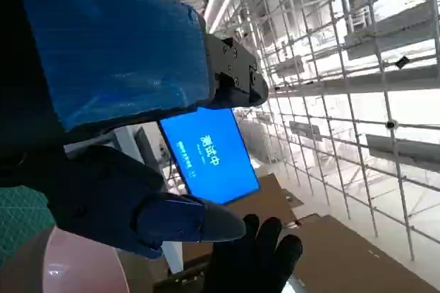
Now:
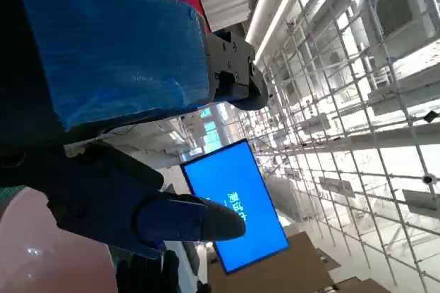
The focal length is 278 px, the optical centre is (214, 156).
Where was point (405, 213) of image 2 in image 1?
[365, 156]
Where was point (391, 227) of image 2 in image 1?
[351, 169]
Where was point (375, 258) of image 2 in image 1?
[334, 197]
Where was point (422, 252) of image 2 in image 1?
[376, 190]
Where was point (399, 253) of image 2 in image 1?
[356, 191]
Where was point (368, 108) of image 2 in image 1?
[343, 52]
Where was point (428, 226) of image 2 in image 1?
[384, 168]
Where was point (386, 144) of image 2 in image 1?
[356, 89]
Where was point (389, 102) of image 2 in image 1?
[365, 46]
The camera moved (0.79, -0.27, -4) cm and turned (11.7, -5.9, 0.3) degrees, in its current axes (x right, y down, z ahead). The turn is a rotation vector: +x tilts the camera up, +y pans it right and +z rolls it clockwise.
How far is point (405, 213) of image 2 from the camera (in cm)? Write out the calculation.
In image 1: (365, 156)
Lens distortion: small
Corrected for the turn = (365, 156) rotated by (-11.7, 5.9, -0.3) degrees = (409, 215)
Parallax in x = 409 - 405 = 4 px, too small to triangulate
Depth ~ 325.9 cm
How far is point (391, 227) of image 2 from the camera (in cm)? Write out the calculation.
In image 1: (351, 169)
Lens distortion: small
Corrected for the turn = (351, 169) rotated by (-11.7, 5.9, -0.3) degrees = (394, 229)
Parallax in x = 394 - 391 = 3 px, too small to triangulate
Depth ~ 353.3 cm
